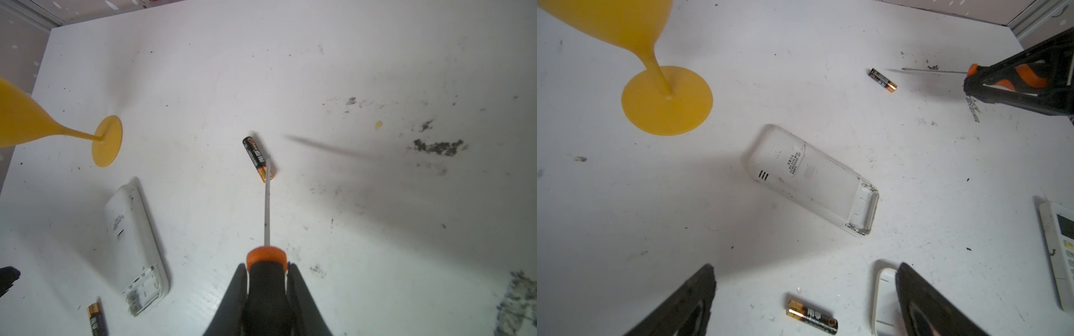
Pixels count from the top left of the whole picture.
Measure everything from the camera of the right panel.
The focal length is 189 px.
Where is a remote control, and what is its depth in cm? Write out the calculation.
Pixel: (813, 180)
Opposite edges: (754, 146), (875, 214)
Size in the image = √((875 - 754)² + (214 - 146)²) = 139 px
Actual size ≈ 13.6 cm
Depth = focal length × actual size / size in the image = 189 × 13.6 / 139 = 18.5 cm
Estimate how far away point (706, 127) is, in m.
0.185
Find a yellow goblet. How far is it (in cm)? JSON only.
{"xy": [668, 100], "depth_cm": 17.8}
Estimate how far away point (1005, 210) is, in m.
0.257
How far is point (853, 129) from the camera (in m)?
0.233
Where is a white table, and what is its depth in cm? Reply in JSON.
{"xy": [827, 43], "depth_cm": 27.2}
